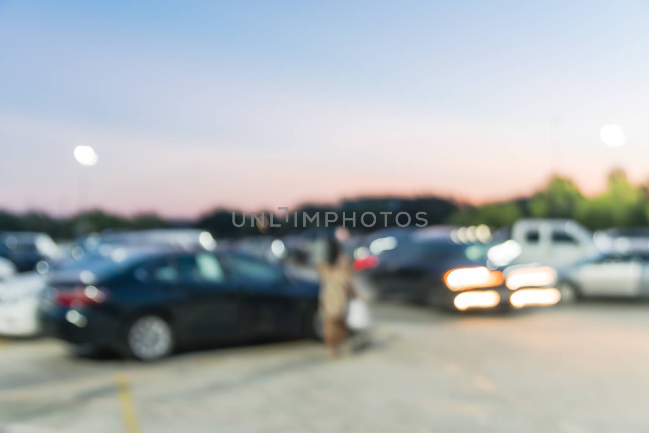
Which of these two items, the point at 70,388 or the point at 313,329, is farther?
the point at 313,329

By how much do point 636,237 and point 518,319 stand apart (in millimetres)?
15320

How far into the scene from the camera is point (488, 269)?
48.1 feet

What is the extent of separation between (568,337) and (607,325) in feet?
6.80

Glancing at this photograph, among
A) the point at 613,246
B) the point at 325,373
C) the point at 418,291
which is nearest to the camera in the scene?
the point at 325,373

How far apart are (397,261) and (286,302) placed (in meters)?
6.59

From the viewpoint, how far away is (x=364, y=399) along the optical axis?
736 cm

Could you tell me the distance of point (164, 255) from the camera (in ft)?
32.5

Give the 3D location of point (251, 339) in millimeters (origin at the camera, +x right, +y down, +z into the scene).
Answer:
(-1048, 1762, 10777)

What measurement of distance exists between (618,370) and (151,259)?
595 cm

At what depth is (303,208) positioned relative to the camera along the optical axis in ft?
104

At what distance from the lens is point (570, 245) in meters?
20.6

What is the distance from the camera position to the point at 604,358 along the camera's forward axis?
9808 mm

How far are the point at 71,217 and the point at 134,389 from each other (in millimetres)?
58836

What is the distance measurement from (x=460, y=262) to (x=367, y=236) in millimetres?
19518

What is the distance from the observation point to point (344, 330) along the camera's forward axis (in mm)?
9904

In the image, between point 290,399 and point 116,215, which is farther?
point 116,215

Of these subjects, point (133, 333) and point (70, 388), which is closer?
point (70, 388)

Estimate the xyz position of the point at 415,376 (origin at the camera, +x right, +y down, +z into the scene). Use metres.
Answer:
(1.04, 1.83, 8.59)

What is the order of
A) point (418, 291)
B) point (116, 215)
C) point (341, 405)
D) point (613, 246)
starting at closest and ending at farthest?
point (341, 405) < point (418, 291) < point (613, 246) < point (116, 215)

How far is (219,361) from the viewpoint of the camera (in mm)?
9466

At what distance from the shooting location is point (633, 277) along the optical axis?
16699 mm

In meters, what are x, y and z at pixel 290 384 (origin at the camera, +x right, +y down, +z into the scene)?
(-0.36, 1.81, 8.09)
